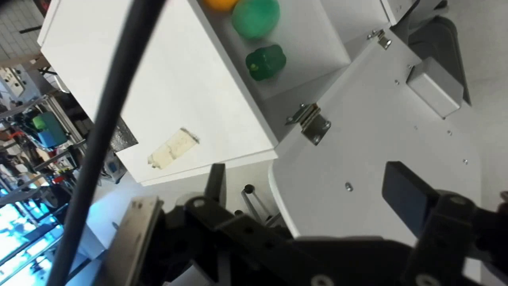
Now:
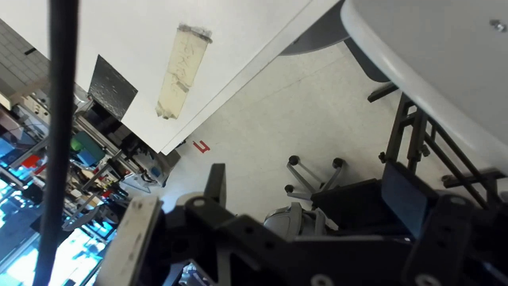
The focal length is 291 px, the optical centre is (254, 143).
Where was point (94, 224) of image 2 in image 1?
[30, 203]
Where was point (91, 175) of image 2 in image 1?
[46, 157]
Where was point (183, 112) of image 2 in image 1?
[167, 168]
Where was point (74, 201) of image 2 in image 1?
[16, 175]
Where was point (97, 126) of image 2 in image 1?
[67, 110]
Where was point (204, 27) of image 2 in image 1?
[197, 135]
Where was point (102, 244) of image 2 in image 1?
[32, 226]
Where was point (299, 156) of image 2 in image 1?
[254, 186]
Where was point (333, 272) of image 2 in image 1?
on the gripper
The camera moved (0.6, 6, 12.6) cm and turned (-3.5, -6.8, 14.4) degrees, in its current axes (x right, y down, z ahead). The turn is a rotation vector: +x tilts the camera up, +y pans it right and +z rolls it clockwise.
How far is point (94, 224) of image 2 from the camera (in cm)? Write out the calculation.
Match in image 1: (30, 203)
Lens distortion: small
Without the rotation = (30, 203) rotated by (3.5, 6.8, -14.4) degrees = (100, 226)
Shift in x = 100 − 94 = 6 px, too small to triangulate
Depth by eye ≈ 359.5 cm
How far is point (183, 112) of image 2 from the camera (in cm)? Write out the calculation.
Match in image 1: (167, 168)
Lens distortion: small
Without the rotation = (167, 168) rotated by (3.5, 6.8, -14.4) degrees = (210, 166)
Shift in y = 166 − 112 = 54 px
Pixels from centre = 166 − 143 = 23 px
Depth = (focal length × move down − pixels from centre × move ahead) / shift = (291 × 6 − 23 × 12.6) / 54 = (1746 − 289.8) / 54 = 1456.2 / 54 = 27.0 cm
